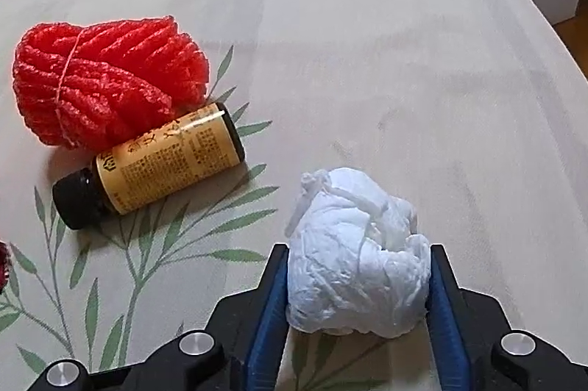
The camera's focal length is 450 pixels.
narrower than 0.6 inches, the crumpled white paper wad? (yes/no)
no

